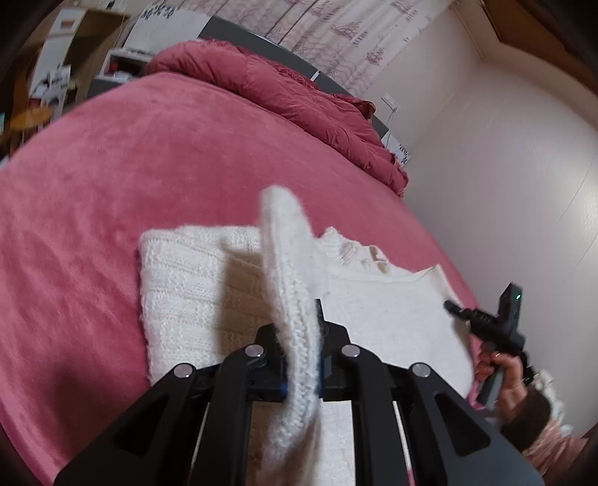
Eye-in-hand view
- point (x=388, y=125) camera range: 197.4cm
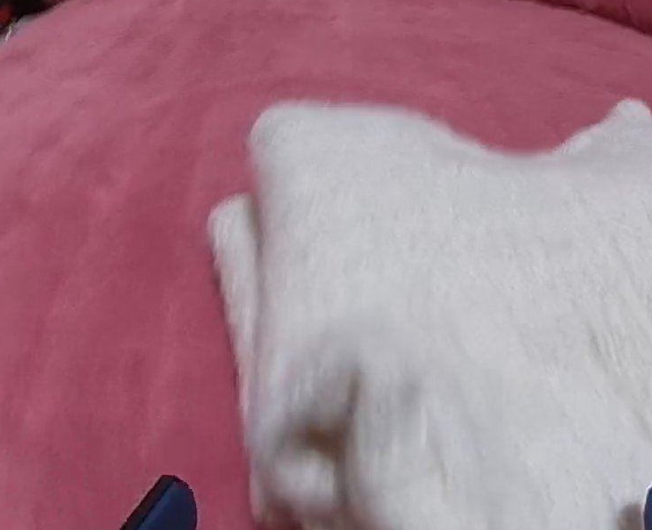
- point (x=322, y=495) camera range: 10.1cm
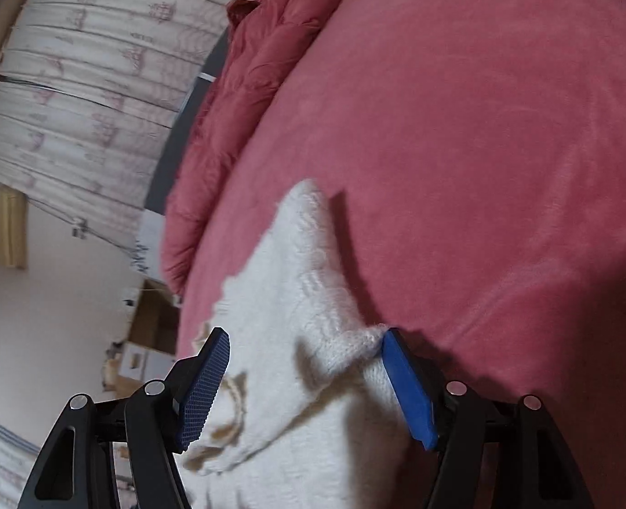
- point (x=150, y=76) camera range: 123.1cm
